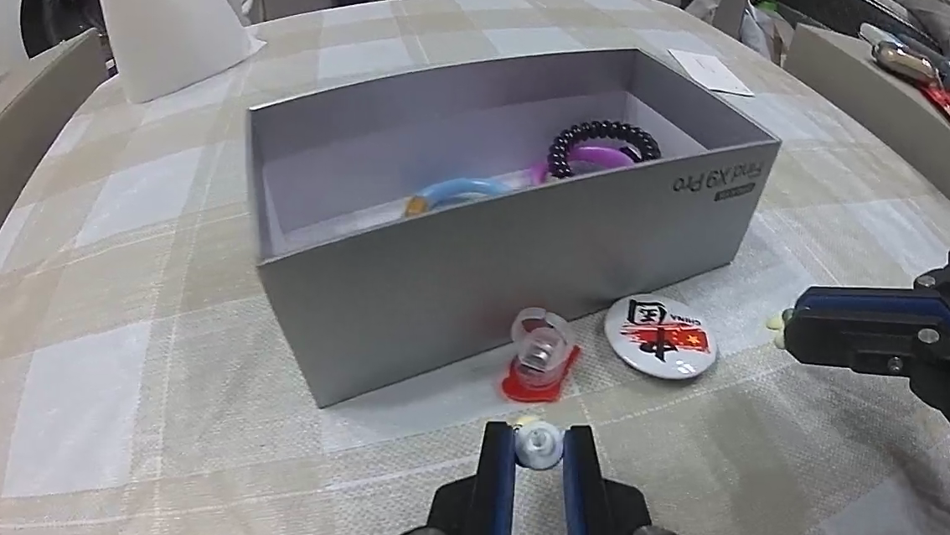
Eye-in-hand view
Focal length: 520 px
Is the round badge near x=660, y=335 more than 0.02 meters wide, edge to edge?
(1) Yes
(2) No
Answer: 1
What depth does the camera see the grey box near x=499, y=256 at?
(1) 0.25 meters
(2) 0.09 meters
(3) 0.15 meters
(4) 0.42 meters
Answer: 3
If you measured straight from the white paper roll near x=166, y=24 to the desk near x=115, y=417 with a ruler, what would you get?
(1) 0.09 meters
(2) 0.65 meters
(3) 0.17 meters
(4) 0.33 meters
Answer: 4
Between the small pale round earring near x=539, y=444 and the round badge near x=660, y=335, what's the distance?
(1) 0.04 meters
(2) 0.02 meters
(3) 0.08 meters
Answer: 3
